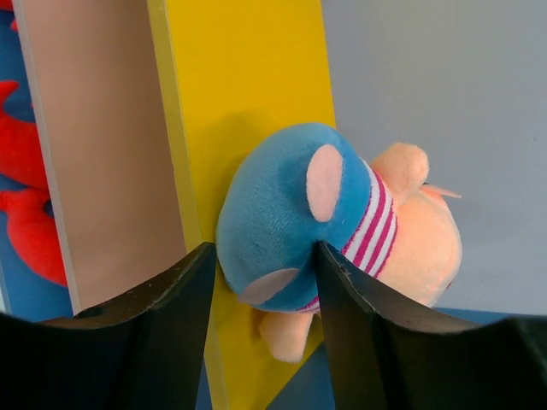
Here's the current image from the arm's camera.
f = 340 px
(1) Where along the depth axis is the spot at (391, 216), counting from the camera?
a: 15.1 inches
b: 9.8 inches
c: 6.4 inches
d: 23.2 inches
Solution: c
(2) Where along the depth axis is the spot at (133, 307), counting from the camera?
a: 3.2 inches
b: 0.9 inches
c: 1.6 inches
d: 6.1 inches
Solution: a
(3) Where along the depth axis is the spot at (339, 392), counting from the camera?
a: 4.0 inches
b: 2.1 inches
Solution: a
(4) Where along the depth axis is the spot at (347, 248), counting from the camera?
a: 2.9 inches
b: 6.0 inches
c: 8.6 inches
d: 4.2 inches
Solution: b
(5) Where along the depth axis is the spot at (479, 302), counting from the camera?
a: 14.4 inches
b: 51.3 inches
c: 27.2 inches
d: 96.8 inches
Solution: a
